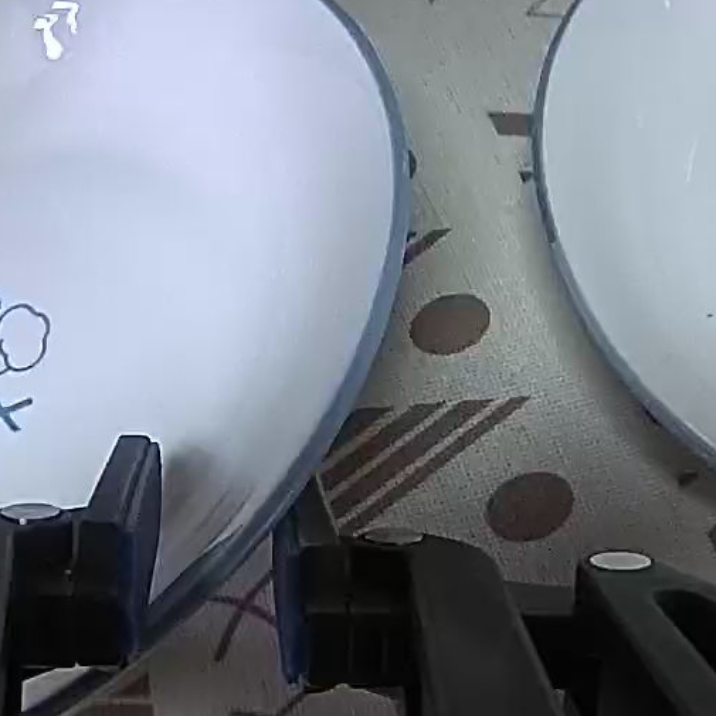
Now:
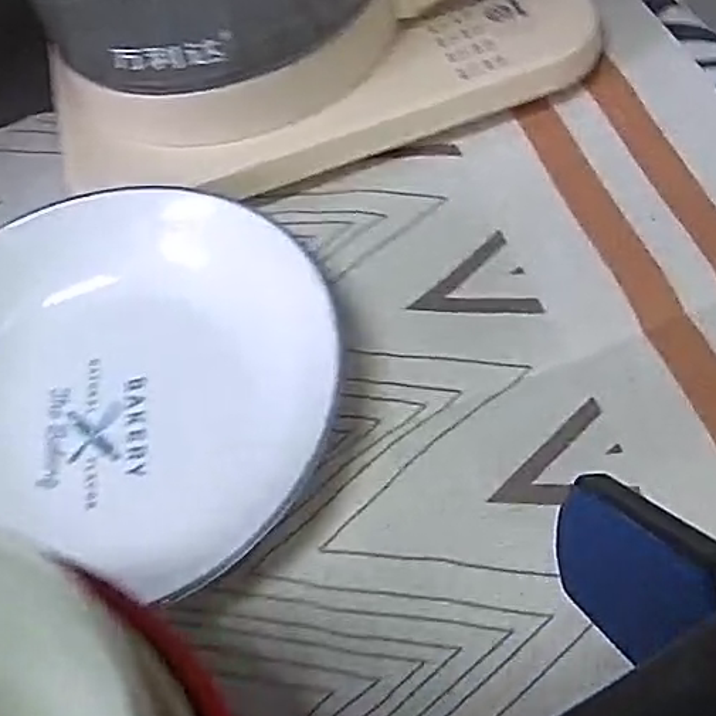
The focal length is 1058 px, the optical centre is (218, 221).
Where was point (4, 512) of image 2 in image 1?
out of view
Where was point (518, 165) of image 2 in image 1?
out of view
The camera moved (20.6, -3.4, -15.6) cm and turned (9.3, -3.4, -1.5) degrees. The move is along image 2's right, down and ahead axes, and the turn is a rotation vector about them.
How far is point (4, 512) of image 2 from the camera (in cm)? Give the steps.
In image 1: out of view, so can't triangulate
Estimated depth ≈ 33.9 cm
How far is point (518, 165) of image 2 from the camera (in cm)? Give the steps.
In image 1: out of view, so can't triangulate
Estimated depth ≈ 38.7 cm
